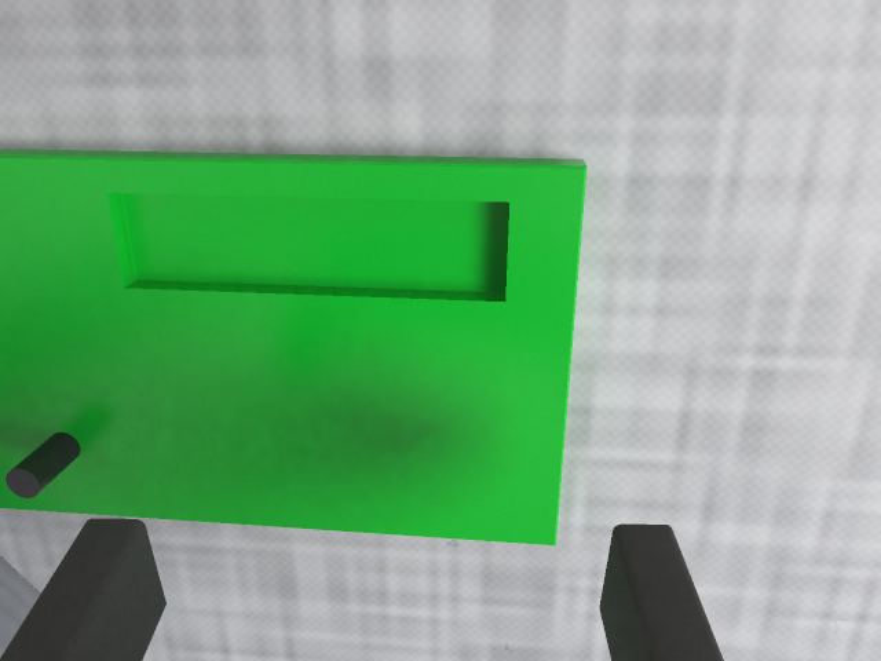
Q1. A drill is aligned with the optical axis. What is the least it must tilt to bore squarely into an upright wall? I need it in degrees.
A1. 67

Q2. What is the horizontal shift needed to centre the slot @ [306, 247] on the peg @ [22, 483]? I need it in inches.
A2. 3

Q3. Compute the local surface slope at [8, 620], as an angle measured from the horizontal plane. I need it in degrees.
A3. 90

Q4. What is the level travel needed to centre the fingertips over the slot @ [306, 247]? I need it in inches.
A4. 2

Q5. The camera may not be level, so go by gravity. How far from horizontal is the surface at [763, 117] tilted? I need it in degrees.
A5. 0

